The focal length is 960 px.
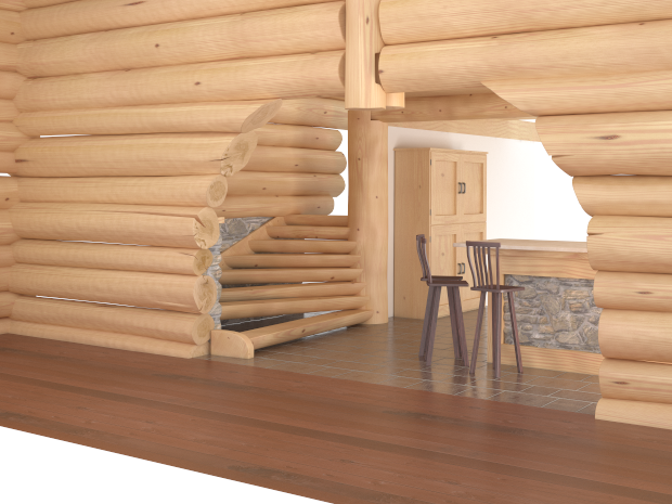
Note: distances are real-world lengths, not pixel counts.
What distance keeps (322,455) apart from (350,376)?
277 cm

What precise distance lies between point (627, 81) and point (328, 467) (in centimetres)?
385

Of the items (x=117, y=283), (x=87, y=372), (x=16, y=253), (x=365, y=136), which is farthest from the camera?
(x=365, y=136)

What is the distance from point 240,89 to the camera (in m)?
9.89

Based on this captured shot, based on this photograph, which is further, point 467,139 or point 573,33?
point 467,139

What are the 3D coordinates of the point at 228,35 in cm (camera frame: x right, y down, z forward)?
(-113, -226, 992)

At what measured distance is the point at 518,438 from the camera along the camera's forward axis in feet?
23.6

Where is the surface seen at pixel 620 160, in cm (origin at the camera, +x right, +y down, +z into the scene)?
(227, -73, 765)

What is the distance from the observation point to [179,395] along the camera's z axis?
28.2 ft

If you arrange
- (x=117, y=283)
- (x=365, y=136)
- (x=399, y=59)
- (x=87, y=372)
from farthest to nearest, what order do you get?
(x=365, y=136), (x=117, y=283), (x=87, y=372), (x=399, y=59)

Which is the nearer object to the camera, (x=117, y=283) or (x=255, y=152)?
(x=117, y=283)

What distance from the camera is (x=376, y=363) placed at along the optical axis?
10.2 m

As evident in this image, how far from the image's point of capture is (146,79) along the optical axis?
34.8ft

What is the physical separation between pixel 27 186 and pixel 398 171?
5046 mm

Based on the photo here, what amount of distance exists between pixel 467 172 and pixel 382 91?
18.4ft

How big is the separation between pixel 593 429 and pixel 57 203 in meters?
7.14

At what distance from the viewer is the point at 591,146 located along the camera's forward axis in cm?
774

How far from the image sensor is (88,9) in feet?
36.6

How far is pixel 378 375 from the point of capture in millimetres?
9531

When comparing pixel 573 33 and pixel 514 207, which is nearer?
pixel 573 33

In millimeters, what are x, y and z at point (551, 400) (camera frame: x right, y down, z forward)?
(1873, 1288, 8473)

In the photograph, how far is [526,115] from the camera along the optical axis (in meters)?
11.8

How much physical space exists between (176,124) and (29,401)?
139 inches
